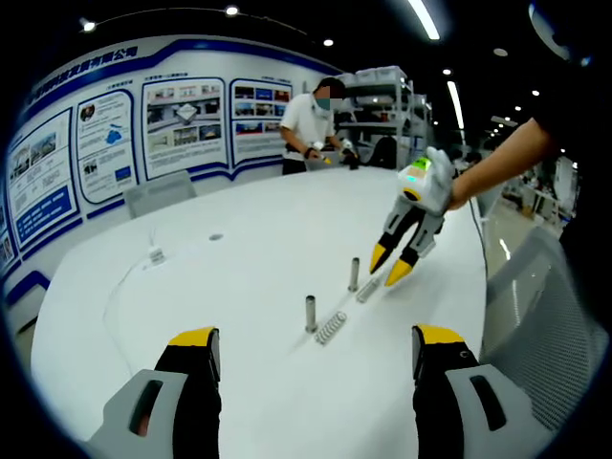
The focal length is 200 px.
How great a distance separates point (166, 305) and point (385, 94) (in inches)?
126.21

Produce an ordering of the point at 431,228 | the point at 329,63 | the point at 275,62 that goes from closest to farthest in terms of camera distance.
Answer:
the point at 431,228
the point at 275,62
the point at 329,63

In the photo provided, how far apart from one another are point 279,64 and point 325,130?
1.653 m

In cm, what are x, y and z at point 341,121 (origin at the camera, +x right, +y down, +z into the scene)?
(38.8, -147.1, 234.4)

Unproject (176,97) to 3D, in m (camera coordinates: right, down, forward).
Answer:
(-1.377, -1.392, 1.347)

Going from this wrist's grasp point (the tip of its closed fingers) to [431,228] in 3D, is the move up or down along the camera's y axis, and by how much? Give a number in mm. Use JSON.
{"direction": "up", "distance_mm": 67}

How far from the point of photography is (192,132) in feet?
5.444

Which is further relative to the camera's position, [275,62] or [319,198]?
[275,62]

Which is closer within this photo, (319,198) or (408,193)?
(408,193)

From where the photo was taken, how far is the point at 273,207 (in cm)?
70.3

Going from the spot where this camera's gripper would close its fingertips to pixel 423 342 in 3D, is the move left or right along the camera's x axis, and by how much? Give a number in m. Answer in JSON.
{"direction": "right", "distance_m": 0.051}

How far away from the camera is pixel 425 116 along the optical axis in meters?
2.722

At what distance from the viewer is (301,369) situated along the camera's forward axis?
19.2 cm

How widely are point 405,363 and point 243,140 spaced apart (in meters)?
2.533

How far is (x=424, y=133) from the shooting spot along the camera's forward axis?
9.374ft

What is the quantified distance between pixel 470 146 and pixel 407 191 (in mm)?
5286

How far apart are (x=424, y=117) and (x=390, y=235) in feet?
12.140

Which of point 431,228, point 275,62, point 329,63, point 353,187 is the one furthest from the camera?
point 329,63

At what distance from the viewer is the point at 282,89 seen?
2.253m

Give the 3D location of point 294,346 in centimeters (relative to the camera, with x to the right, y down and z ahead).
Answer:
(-2.2, 13.9, 22.2)

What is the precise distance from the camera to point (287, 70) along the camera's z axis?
2.162 m

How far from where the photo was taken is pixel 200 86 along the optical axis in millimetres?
1482

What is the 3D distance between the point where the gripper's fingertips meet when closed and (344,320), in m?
0.157

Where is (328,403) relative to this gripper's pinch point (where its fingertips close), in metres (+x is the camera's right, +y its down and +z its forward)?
(0.013, 0.113, 0.037)

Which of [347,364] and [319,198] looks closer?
[347,364]

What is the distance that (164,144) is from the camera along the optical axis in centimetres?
147.9

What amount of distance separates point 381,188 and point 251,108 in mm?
2034
